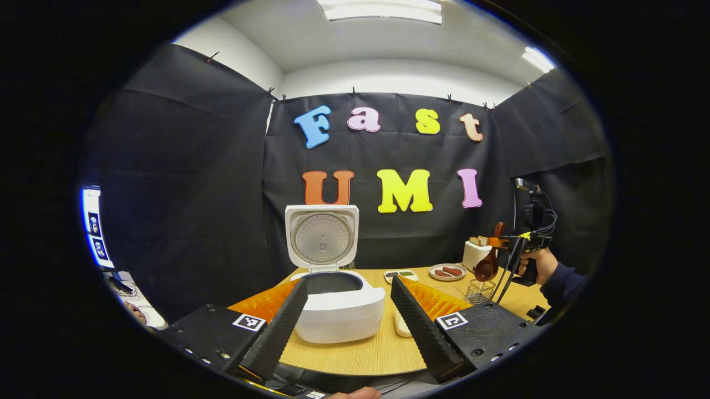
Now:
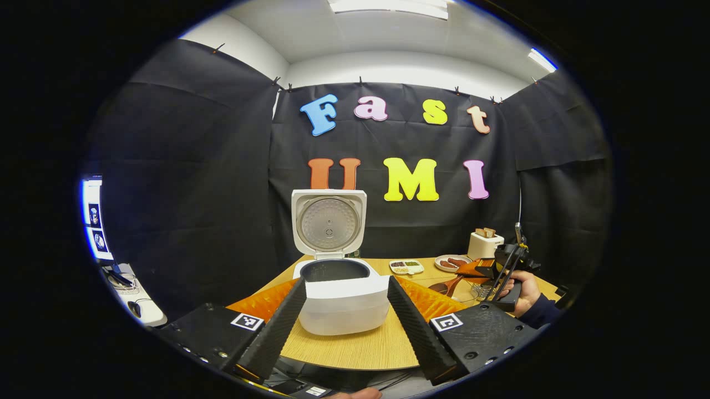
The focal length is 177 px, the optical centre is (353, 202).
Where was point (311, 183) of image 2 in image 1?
[305, 196]
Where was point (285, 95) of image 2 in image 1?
[279, 106]
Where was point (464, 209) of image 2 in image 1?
[458, 218]
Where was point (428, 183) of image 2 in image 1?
[422, 193]
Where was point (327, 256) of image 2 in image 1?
[321, 269]
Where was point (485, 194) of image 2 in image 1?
[478, 202]
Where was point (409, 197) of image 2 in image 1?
[403, 208]
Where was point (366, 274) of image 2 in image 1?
[359, 286]
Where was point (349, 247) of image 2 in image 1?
[343, 260]
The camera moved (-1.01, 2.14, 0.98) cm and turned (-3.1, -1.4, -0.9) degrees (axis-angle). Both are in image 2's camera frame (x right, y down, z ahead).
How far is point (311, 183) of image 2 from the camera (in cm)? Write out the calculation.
Same point in image 1: (305, 196)
Lens distortion: small
Without the rotation = (305, 196) rotated by (3.1, 1.4, 0.9) degrees = (310, 186)
Shift in y = 186 - 183 = 3 px, too small to triangulate
Depth: about 99.7 cm
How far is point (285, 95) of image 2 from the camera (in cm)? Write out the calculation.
Same point in image 1: (279, 106)
Lens distortion: too large to triangulate
Depth: about 97.5 cm
